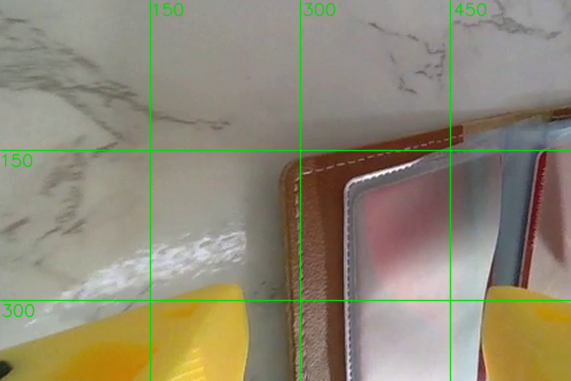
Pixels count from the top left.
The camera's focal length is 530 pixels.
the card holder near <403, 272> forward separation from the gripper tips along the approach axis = 3 cm
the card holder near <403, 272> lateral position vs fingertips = Right 1 cm
